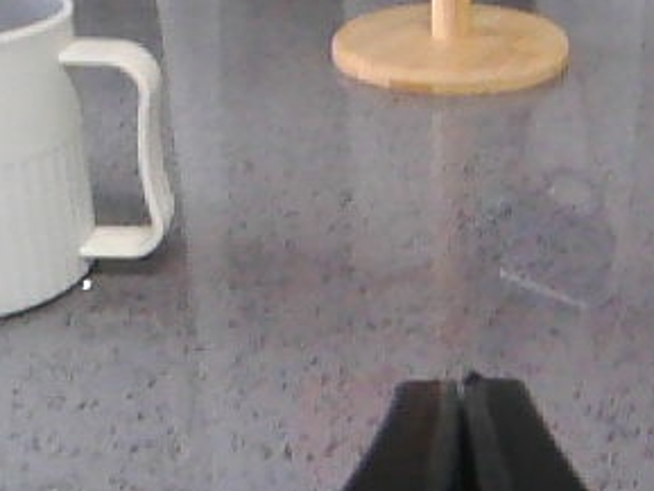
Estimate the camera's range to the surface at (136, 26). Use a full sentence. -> The surface at (136, 26) appears at a camera distance of 67.4 centimetres.
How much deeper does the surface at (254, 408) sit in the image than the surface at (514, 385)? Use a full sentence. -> The depth of the surface at (254, 408) minus the depth of the surface at (514, 385) comes out to 22.8 centimetres.
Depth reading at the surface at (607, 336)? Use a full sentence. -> Measured from the camera, the surface at (607, 336) is 35.8 centimetres away.
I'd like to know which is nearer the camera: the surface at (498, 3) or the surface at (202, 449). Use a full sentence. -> Looking at the surface at (498, 3) and the surface at (202, 449), the camera sits closer to the surface at (202, 449).
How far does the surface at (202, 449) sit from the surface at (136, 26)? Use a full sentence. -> The real-world distance between the surface at (136, 26) and the surface at (202, 449) is approximately 40.7 centimetres.
